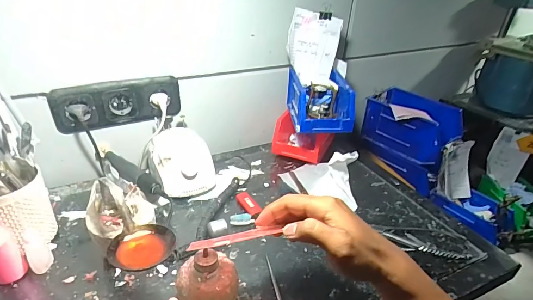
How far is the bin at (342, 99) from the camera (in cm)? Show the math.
Endpoints: (286, 100), (355, 100)
Actual span ≈ 13.8 cm
Apparent span = 355 − 286 = 69 px
Focal length ≈ 340 px
Depth = focal length × actual span / apparent span = 340 × 13.8 / 69 = 68.0 cm
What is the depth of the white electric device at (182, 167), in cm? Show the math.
Endpoints: (182, 127), (182, 198)
Actual span ≈ 13.2 cm
Apparent span = 198 − 127 = 71 px
Depth = focal length × actual span / apparent span = 340 × 13.2 / 71 = 63.2 cm
